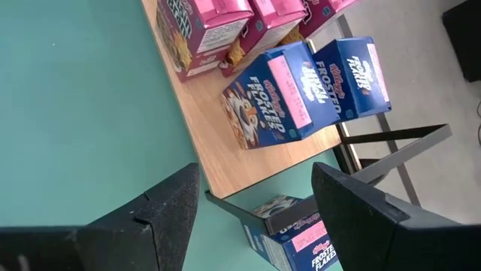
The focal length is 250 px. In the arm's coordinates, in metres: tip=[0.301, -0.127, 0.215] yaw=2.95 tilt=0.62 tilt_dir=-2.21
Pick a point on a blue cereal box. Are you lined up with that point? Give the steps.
Blue cereal box: pixel (278, 105)
Going straight down, the gripper lands at: (199, 182)
Offset right in the picture ~ 0.041 m
Offset up in the picture ~ 0.059 m
Picture right, in the arm's axes = (cos(yaw), sin(yaw)) = (cos(2.95), sin(2.95)) = (-0.982, 0.190)
Picture up, in the arm's axes = (-sin(yaw), cos(yaw)) = (-0.190, -0.982)
Move = offset right * picture right + offset up * picture up = 0.041 * (-0.982, 0.190) + 0.059 * (-0.190, -0.982) = (-0.051, -0.050) m
New position = tip + move = (0.301, -0.127) + (-0.051, -0.050) = (0.250, -0.177) m
Distance to move = sqrt((-0.051)**2 + (-0.050)**2) = 0.071 m
Lined up (within 0.02 m)? 0.071 >= 0.02, so no
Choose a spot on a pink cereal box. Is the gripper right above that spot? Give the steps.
Pink cereal box: pixel (299, 33)
Going straight down, the gripper lands at: (199, 182)
Offset right in the picture ~ 0.080 m
Offset up in the picture ~ 0.149 m
Picture right, in the arm's axes = (cos(yaw), sin(yaw)) = (cos(2.95), sin(2.95)) = (-0.982, 0.190)
Picture up, in the arm's axes = (-sin(yaw), cos(yaw)) = (-0.190, -0.982)
Move = offset right * picture right + offset up * picture up = 0.080 * (-0.982, 0.190) + 0.149 * (-0.190, -0.982) = (-0.107, -0.131) m
New position = tip + move = (0.301, -0.127) + (-0.107, -0.131) = (0.194, -0.258) m
Distance to move = sqrt((-0.107)**2 + (-0.131)**2) = 0.169 m
Lined up (within 0.02 m)? 0.169 >= 0.02, so no
